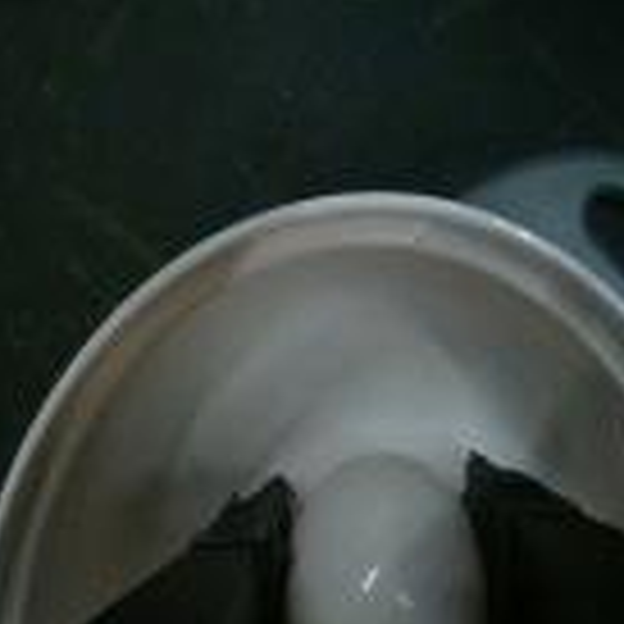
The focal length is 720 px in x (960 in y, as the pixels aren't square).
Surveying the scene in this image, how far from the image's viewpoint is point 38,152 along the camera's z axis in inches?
5.79

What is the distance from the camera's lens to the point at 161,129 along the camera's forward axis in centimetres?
14.6

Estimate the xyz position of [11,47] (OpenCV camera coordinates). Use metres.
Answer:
(-0.059, -0.039, 0.148)

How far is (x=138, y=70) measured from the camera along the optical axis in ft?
0.48

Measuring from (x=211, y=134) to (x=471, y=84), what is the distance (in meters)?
0.05

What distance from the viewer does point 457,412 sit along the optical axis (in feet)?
0.46

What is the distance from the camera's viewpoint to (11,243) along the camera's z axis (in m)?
0.15

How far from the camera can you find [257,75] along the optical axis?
0.15 m

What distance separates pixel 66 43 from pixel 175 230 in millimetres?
34

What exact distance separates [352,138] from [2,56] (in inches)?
2.76

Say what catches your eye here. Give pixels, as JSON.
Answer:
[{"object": "egg", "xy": [380, 612]}, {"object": "white pot", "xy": [125, 407]}]

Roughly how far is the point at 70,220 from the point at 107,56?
0.083 feet

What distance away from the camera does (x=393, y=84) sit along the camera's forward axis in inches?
5.72

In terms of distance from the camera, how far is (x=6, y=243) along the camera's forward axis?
147 mm

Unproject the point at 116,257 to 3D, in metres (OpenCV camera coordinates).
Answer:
(-0.039, -0.008, 0.146)
